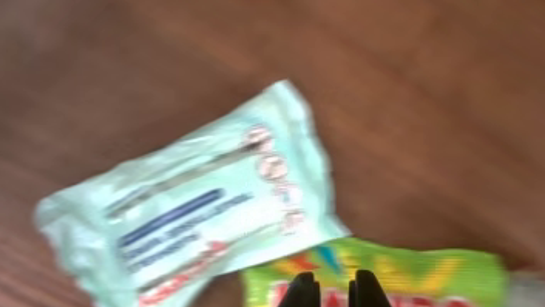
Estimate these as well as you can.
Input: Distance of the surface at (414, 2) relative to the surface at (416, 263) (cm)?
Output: 15.2
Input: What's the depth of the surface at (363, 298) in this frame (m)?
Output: 0.081
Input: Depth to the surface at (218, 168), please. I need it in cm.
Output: 24.2
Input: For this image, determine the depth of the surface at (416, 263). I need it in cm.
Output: 27.4
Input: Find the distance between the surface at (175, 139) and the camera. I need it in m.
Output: 0.264
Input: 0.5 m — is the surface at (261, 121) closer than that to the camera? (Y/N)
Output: Y
